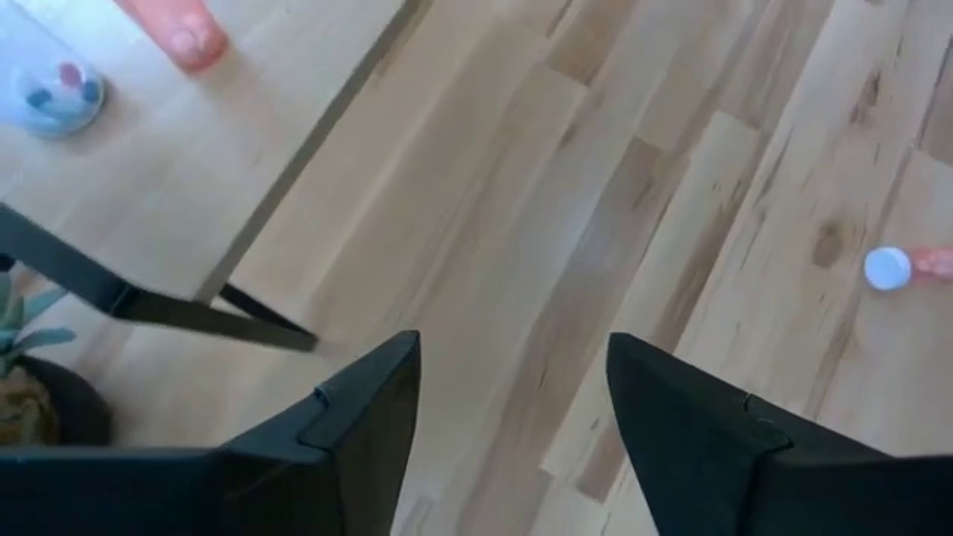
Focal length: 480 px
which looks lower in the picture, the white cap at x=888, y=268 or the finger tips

The finger tips

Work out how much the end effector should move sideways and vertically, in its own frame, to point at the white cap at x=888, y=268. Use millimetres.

Right by 253 mm and down by 48 mm

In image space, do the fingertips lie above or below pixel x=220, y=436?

Above

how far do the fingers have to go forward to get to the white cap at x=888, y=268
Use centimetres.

~19.5 cm

